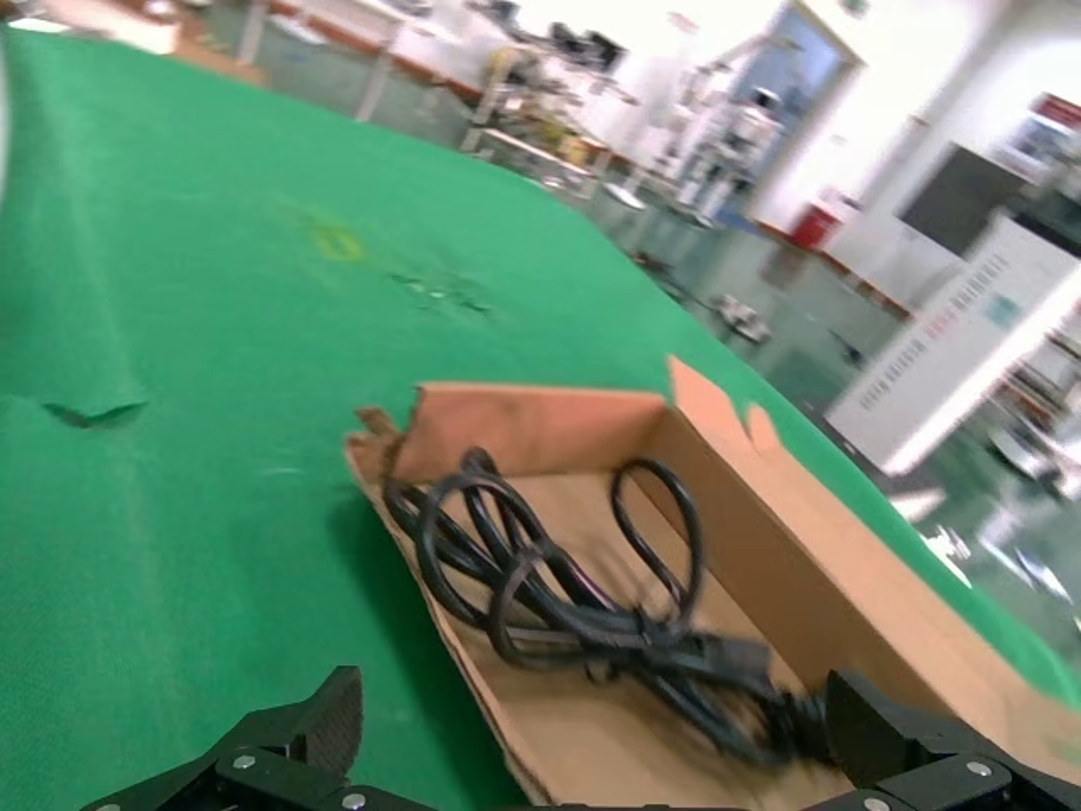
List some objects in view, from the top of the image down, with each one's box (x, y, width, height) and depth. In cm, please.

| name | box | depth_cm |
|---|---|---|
| black monitor | [586, 30, 39, 44] | 413.0 |
| white robot | [674, 88, 108, 138] | 529.1 |
| black monitor | [897, 144, 130, 113] | 585.1 |
| red bin | [789, 204, 52, 46] | 646.6 |
| open cardboard box | [346, 360, 735, 449] | 34.2 |
| black power cable | [385, 448, 446, 317] | 26.1 |

